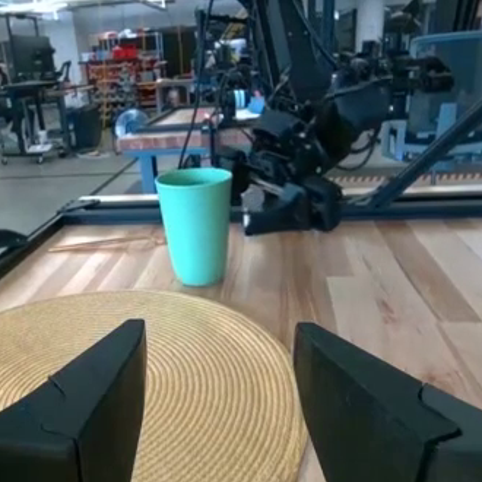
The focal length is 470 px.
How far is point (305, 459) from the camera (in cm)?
30.2
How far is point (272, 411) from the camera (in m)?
0.343
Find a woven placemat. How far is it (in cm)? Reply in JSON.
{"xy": [222, 435], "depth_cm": 32.4}
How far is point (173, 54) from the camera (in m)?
4.841
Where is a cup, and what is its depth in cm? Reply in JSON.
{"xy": [193, 189], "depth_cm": 49.3}
